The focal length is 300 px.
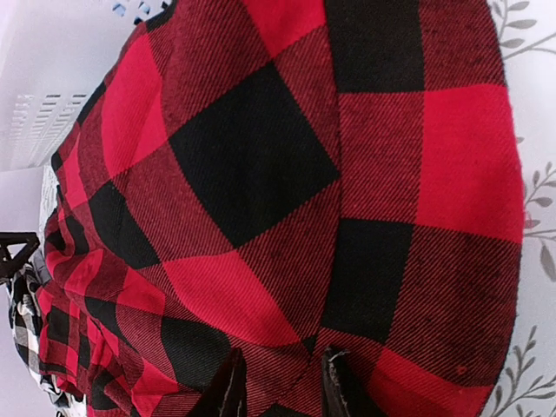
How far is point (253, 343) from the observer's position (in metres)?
0.098

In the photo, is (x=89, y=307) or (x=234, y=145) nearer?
(x=234, y=145)

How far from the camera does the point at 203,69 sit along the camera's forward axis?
0.075 meters

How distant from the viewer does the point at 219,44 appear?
0.073 meters

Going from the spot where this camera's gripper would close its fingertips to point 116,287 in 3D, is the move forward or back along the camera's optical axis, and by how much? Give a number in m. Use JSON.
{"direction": "forward", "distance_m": 0.063}

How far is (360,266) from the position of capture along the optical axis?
8.3 centimetres

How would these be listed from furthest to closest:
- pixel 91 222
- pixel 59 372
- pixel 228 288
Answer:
pixel 59 372
pixel 91 222
pixel 228 288

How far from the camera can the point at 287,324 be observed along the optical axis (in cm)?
9.1

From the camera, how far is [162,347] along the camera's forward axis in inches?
4.97

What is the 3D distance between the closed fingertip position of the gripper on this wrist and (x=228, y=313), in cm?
2.5

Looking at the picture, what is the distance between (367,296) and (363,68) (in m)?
0.066

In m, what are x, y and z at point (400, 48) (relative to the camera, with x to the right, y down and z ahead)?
(0.034, -0.045, 0.071)

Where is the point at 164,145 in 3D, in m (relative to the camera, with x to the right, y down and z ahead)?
(-0.036, -0.019, 0.086)

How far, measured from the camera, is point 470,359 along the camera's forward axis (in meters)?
0.063

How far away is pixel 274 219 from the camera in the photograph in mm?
86

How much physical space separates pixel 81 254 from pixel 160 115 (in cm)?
20.7

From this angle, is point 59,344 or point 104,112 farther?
point 59,344

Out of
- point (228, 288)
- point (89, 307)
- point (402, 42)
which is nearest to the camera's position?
point (402, 42)

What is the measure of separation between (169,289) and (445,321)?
0.098m

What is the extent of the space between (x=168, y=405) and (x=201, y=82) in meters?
0.145

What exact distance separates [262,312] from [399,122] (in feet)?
0.232

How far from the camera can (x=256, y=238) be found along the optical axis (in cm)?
8.7

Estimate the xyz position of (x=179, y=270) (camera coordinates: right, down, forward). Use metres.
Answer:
(-0.037, 0.023, 0.103)

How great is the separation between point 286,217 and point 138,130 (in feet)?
0.191

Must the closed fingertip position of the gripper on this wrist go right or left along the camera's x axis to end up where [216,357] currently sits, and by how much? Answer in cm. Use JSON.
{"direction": "left", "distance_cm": 2.8}

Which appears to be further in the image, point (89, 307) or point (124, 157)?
point (89, 307)

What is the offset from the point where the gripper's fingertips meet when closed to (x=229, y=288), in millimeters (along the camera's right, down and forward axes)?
(-18, -25, 1)
